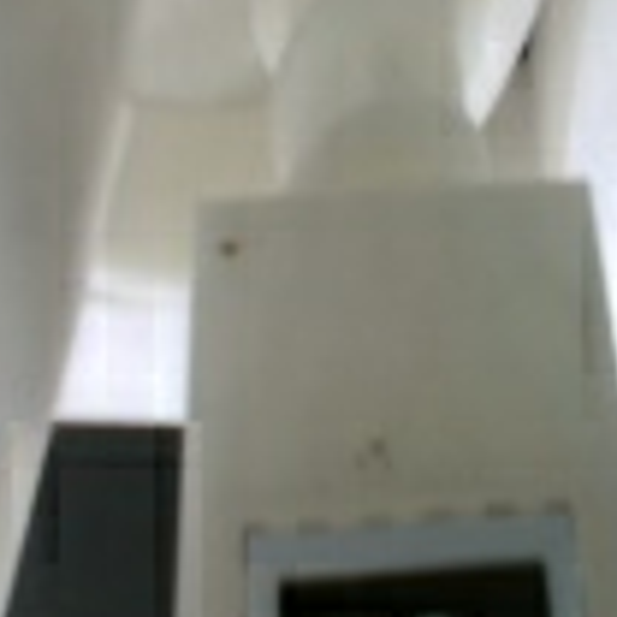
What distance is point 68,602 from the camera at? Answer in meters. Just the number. 0.270
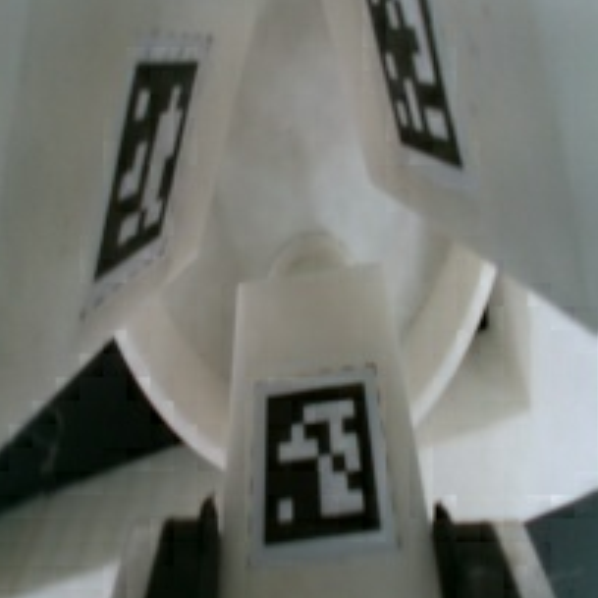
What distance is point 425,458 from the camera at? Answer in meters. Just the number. 0.122
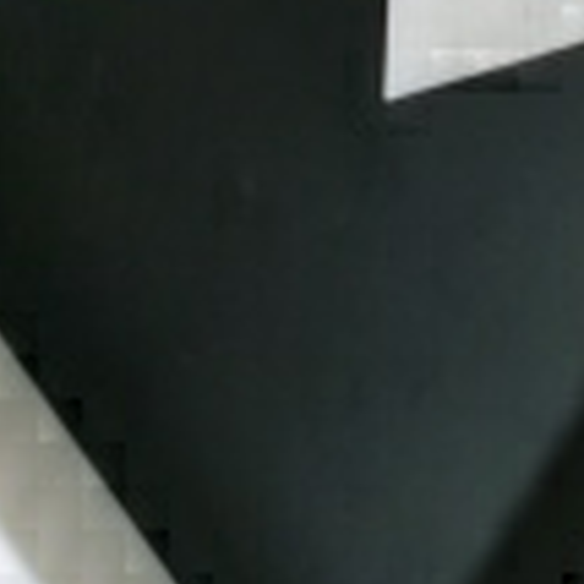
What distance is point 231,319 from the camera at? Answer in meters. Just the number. 0.188
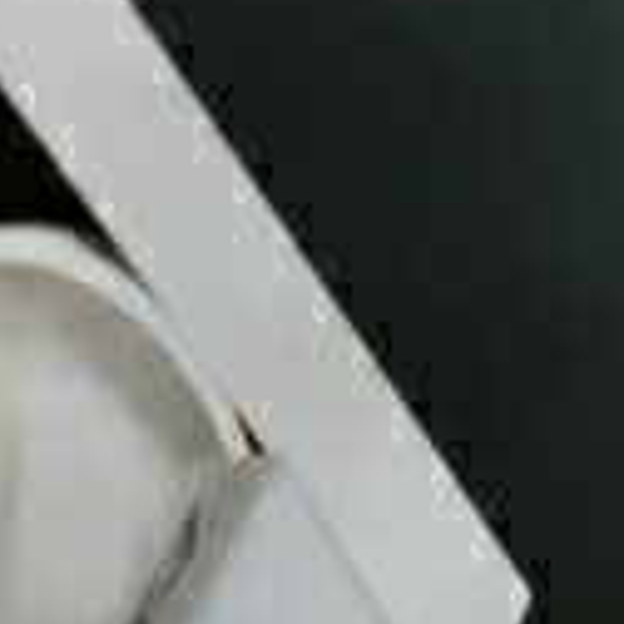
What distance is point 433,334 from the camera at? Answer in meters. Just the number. 0.176
